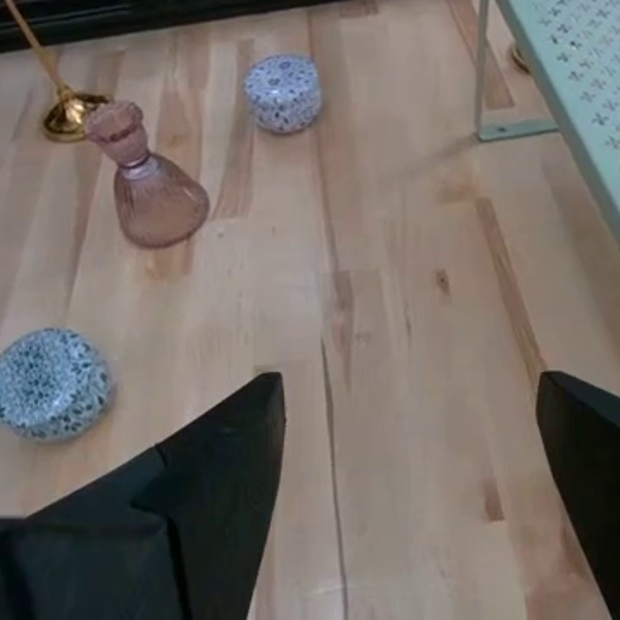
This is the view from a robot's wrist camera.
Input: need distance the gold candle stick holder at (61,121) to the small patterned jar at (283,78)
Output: 21.8 centimeters
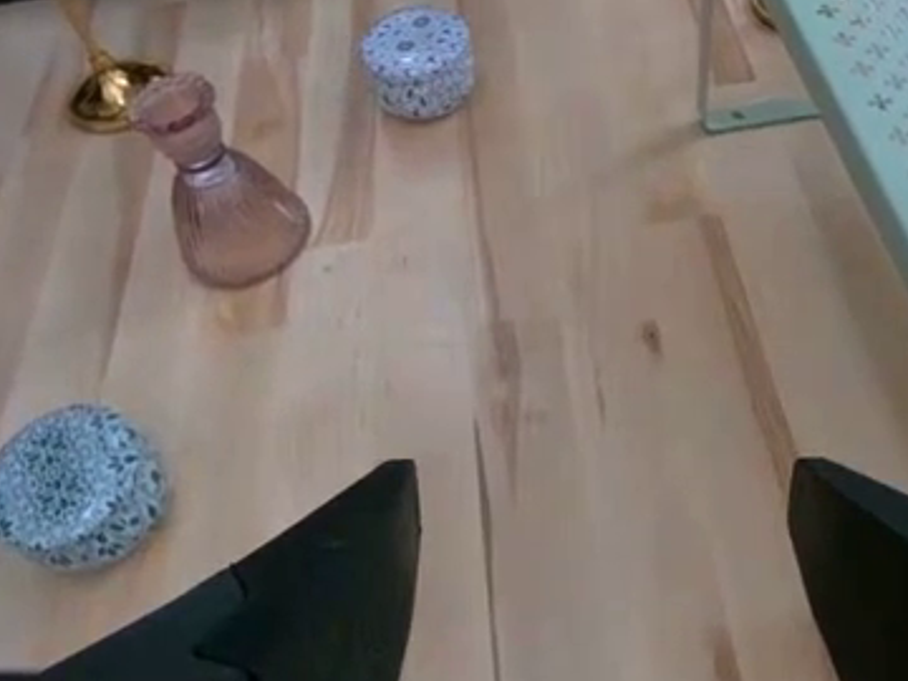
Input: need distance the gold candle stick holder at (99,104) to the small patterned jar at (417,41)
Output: 21.1 centimeters
